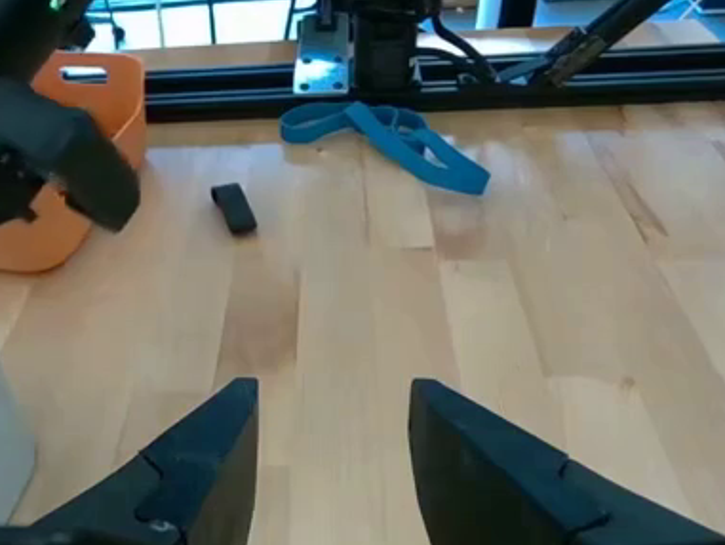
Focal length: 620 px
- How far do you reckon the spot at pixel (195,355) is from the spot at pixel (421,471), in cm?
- 28 cm
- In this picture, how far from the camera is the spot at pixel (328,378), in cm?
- 35 cm
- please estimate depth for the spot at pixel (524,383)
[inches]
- 14 in
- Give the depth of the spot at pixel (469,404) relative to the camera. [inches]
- 4 in
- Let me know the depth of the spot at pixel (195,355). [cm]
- 36 cm
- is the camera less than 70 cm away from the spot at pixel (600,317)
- yes
